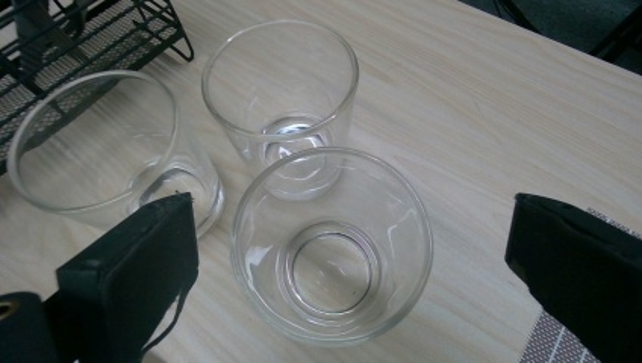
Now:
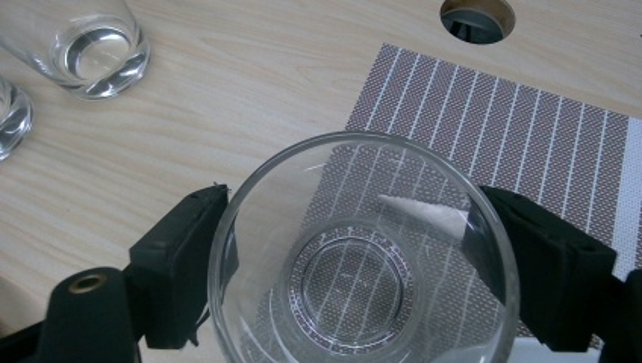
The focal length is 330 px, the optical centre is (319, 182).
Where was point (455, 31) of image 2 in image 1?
out of view
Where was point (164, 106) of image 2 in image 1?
[353, 224]
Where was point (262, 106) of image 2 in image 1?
[456, 251]
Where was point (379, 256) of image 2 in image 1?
out of view
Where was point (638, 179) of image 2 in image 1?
out of view
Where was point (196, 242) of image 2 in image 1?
on the gripper
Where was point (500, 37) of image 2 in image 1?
out of view
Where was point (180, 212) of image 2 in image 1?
on the gripper
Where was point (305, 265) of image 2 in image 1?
out of view
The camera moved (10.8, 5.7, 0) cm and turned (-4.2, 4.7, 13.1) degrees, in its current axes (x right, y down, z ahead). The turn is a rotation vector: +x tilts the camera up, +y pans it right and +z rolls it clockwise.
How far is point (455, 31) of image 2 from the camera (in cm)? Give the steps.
Match in image 1: out of view, so can't triangulate
Depth ≈ 22.4 cm
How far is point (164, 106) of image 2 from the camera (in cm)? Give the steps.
Match in image 1: (353, 224)
Lens distortion: small
Without the rotation = (353, 224) rotated by (4.2, -4.7, -13.1) degrees = (332, 194)
Parallax in x = 332 - 164 = 168 px
Pixels from centre = 332 - 319 = 13 px
Depth = (focal length · move right - pixels from centre · move ahead) / parallax = (330 · 10.8 - 13 · 0) / 168 = (3564 - 0) / 168 = 3564 / 168 = 21.2 cm
